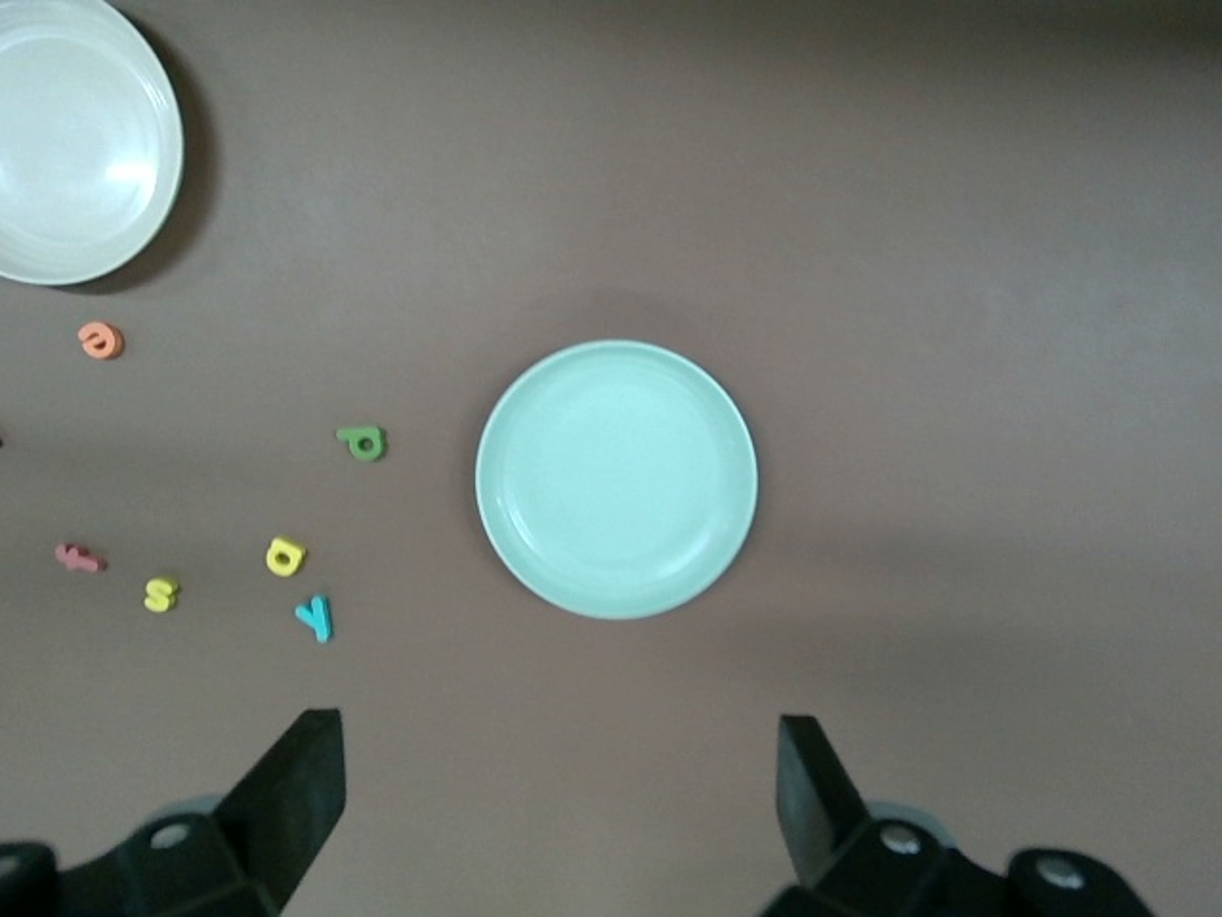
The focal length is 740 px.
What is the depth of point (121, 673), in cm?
58.2
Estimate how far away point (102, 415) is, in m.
0.55
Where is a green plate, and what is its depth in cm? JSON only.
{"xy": [615, 480], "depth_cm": 54.5}
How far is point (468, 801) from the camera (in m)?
0.59
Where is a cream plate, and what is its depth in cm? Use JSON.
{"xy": [77, 144], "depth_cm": 51.8}
